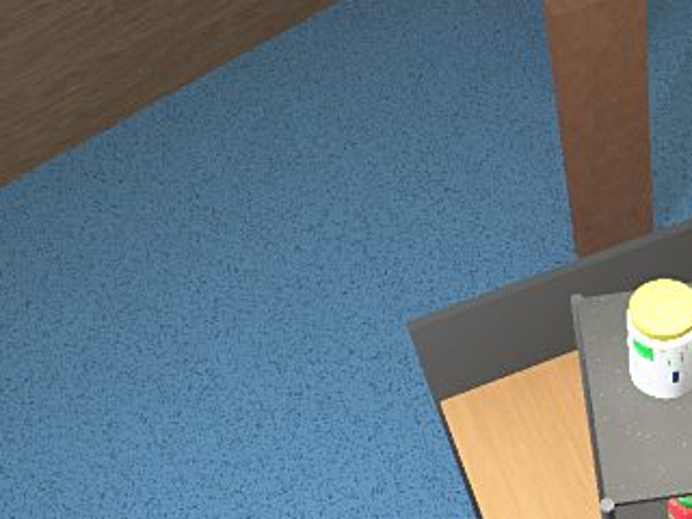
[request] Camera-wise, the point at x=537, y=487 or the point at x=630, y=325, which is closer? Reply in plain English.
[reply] Pretty sure it's the point at x=630, y=325.
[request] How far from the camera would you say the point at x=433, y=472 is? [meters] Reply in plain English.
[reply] Estimated at 2.84 meters.
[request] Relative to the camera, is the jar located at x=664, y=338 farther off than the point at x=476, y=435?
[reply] No.
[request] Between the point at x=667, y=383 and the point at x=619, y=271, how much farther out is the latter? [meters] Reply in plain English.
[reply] Depth difference is 0.66 meters.
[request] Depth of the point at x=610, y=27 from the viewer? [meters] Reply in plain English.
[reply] Depth: 2.53 meters.
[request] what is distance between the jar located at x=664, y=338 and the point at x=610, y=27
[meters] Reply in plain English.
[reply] My estimate is 1.71 meters.
